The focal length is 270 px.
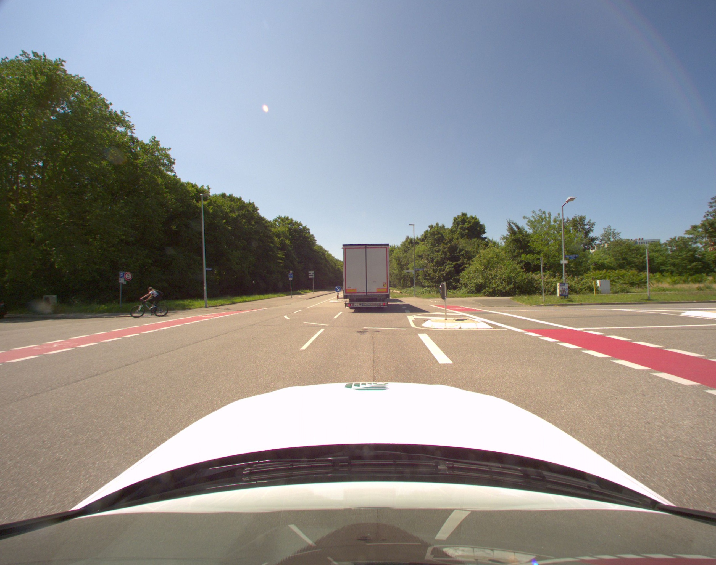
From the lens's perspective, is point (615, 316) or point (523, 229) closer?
point (615, 316)

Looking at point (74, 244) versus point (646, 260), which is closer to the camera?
point (74, 244)

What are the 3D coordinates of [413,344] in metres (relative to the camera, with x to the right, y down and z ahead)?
(1.27, 1.57, 6.69)

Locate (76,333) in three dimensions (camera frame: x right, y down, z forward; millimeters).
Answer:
(-10746, 1936, 10040)

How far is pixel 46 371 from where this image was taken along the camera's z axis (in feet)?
16.6

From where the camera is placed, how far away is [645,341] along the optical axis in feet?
20.4

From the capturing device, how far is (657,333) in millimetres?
7177

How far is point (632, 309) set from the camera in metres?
12.4

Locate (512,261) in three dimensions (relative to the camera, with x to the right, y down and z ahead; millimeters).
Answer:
(14275, -1780, 25575)

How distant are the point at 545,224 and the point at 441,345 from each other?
2670 centimetres

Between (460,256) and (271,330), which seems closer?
(271,330)

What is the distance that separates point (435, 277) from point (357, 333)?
85.8 ft

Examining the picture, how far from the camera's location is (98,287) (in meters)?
25.7

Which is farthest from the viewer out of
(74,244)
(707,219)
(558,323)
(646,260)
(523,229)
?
(646,260)

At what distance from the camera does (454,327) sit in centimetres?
878

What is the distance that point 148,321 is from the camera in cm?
1351

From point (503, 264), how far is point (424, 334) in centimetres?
2334

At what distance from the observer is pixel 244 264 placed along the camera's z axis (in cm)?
3808

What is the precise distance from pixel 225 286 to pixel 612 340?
49.3 meters

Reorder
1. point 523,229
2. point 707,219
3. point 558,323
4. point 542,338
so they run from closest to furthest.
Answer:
point 542,338 → point 558,323 → point 707,219 → point 523,229

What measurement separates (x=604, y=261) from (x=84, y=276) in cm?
9686

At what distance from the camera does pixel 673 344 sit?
5.90 m

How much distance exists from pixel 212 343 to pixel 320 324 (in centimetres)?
399
